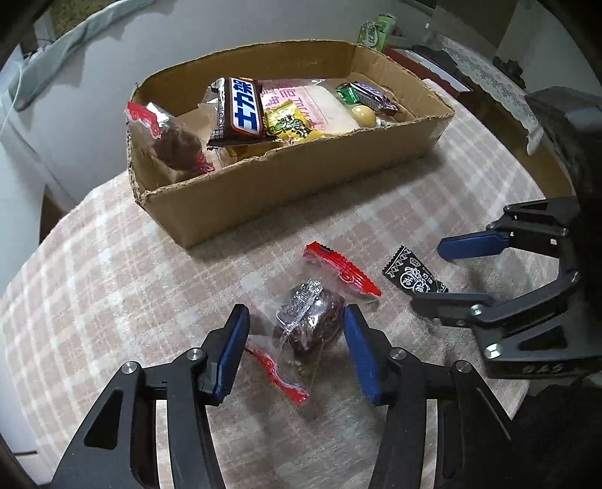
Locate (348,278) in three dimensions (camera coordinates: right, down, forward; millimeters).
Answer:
(29, 16, 128)

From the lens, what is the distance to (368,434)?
0.345ft

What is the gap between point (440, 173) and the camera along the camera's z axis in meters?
0.195

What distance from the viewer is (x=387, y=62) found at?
0.590 ft

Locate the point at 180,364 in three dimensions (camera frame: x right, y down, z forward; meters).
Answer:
(-0.041, 0.040, 0.067)

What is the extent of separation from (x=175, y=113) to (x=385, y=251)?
0.239m

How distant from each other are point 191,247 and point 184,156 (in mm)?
65

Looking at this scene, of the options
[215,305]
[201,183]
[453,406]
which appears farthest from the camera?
[215,305]

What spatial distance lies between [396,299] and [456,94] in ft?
2.327

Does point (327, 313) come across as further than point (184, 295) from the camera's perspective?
No

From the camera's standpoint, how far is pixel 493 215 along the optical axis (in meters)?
0.181

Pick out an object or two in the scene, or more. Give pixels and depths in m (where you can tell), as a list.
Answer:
- green carton (372, 32)
- cardboard box (301, 180): 0.136 m
- clear snack packet (312, 320)
- round table (94, 263)

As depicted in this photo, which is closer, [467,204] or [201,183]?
[201,183]

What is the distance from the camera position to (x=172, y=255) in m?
0.144

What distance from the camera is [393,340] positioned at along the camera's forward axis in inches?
5.17

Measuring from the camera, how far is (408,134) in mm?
138

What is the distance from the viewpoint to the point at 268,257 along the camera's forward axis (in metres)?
0.149

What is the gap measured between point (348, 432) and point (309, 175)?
0.525 feet
